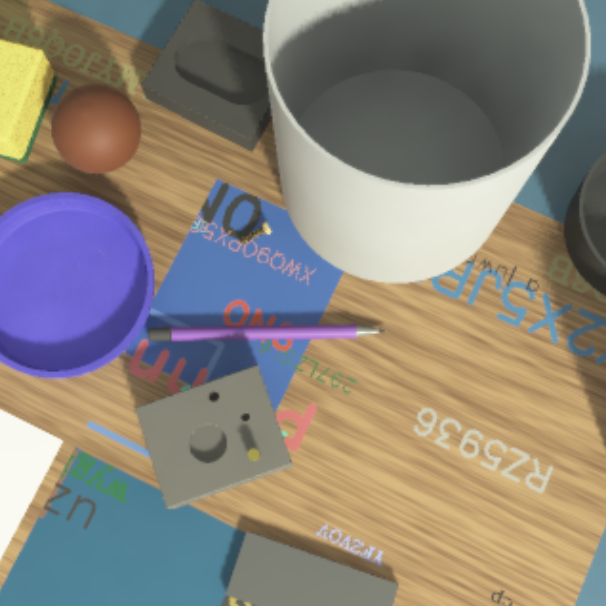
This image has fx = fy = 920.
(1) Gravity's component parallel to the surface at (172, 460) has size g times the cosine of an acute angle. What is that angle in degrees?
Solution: 90
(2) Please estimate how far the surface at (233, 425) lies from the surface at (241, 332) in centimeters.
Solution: 5
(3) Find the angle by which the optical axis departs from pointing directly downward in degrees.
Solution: 13
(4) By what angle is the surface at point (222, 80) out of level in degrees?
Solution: 0
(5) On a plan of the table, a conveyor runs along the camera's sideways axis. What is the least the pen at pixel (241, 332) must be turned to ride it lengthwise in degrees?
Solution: 1
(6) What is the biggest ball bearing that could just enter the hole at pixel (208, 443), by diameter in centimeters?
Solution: 2
